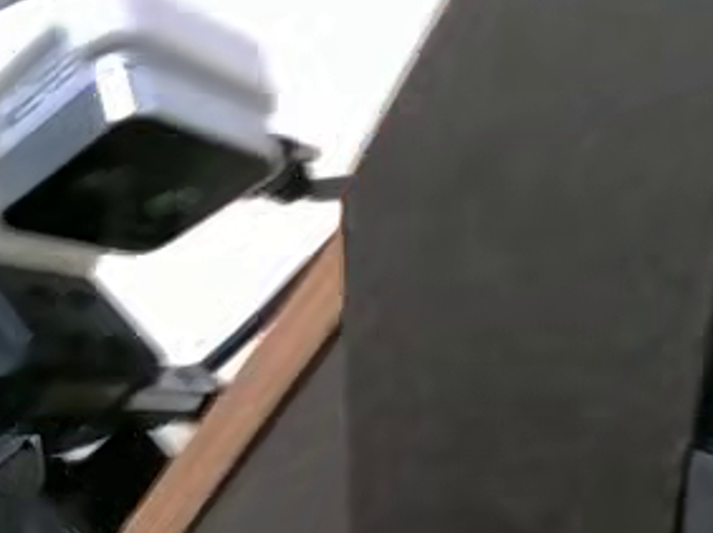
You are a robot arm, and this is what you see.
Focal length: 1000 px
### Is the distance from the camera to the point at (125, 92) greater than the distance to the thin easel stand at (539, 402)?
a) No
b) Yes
b

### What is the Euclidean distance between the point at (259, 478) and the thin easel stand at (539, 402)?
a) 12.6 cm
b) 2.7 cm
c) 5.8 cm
c

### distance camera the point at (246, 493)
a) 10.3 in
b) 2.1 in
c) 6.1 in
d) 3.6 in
c

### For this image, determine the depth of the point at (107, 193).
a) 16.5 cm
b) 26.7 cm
a

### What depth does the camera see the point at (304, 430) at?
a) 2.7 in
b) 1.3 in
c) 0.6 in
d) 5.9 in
d

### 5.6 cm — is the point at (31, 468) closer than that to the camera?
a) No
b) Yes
a

